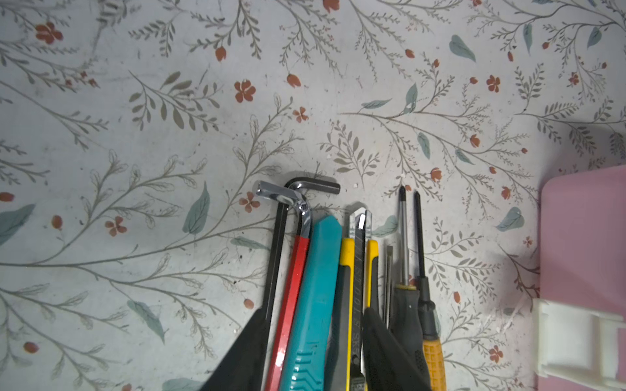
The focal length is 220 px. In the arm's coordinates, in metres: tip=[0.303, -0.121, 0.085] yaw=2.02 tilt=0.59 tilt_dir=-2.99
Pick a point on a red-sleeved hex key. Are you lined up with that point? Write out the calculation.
Red-sleeved hex key: at (291, 281)
Going straight down, the gripper lands at: (293, 281)
Gap right in the picture ≈ -0.001 m
Gap up in the picture ≈ 0.000 m
Picture right, in the arm's axes = (cos(yaw), sin(yaw)) = (cos(2.02), sin(2.02)) = (-0.434, 0.901)
Picture up, in the arm's axes = (-sin(yaw), cos(yaw)) = (-0.901, -0.434)
Move = gap right * picture right + gap up * picture up = -0.001 * (-0.434, 0.901) + 0.000 * (-0.901, -0.434) = (0.000, -0.001) m
New position = tip + move = (0.303, -0.121) + (0.000, -0.001) = (0.303, -0.122) m
Length of the move = sqrt(0.000^2 + (-0.001)^2) = 0.001 m
Lined up (within 0.02 m)? 0.001 < 0.02, so yes
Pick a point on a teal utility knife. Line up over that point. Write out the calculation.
Teal utility knife: at (315, 287)
Going straight down, the gripper lands at: (293, 281)
Gap right in the picture ≈ 0.015 m
Gap up in the picture ≈ -0.004 m
Picture right, in the arm's axes = (cos(yaw), sin(yaw)) = (cos(2.02), sin(2.02)) = (-0.434, 0.901)
Picture up, in the arm's axes = (-sin(yaw), cos(yaw)) = (-0.901, -0.434)
Move = gap right * picture right + gap up * picture up = 0.015 * (-0.434, 0.901) + (-0.004) * (-0.901, -0.434) = (-0.003, 0.015) m
New position = tip + move = (0.303, -0.121) + (-0.003, 0.015) = (0.300, -0.106) m
Length of the move = sqrt((-0.003)^2 + 0.015^2) = 0.015 m
Already lined up (within 0.02 m)? 0.015 < 0.02, so yes
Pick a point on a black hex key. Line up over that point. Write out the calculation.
Black hex key: at (275, 257)
Going straight down, the gripper lands at: (293, 281)
Gap right in the picture ≈ -0.011 m
Gap up in the picture ≈ 0.015 m
Picture right, in the arm's axes = (cos(yaw), sin(yaw)) = (cos(2.02), sin(2.02)) = (-0.434, 0.901)
Picture up, in the arm's axes = (-sin(yaw), cos(yaw)) = (-0.901, -0.434)
Move = gap right * picture right + gap up * picture up = -0.011 * (-0.434, 0.901) + 0.015 * (-0.901, -0.434) = (-0.009, -0.016) m
New position = tip + move = (0.303, -0.121) + (-0.009, -0.016) = (0.294, -0.137) m
Length of the move = sqrt((-0.009)^2 + (-0.016)^2) = 0.018 m
Already lined up (within 0.02 m)? 0.018 < 0.02, so yes
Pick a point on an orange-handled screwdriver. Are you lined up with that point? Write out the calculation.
Orange-handled screwdriver: at (432, 355)
Going straight down, the gripper lands at: (293, 281)
Gap right in the picture ≈ 0.104 m
Gap up in the picture ≈ -0.054 m
Picture right, in the arm's axes = (cos(yaw), sin(yaw)) = (cos(2.02), sin(2.02)) = (-0.434, 0.901)
Picture up, in the arm's axes = (-sin(yaw), cos(yaw)) = (-0.901, -0.434)
Move = gap right * picture right + gap up * picture up = 0.104 * (-0.434, 0.901) + (-0.054) * (-0.901, -0.434) = (0.004, 0.117) m
New position = tip + move = (0.303, -0.121) + (0.004, 0.117) = (0.307, -0.004) m
Length of the move = sqrt(0.004^2 + 0.117^2) = 0.117 m
Lined up (within 0.02 m)? 0.117 >= 0.02, so no
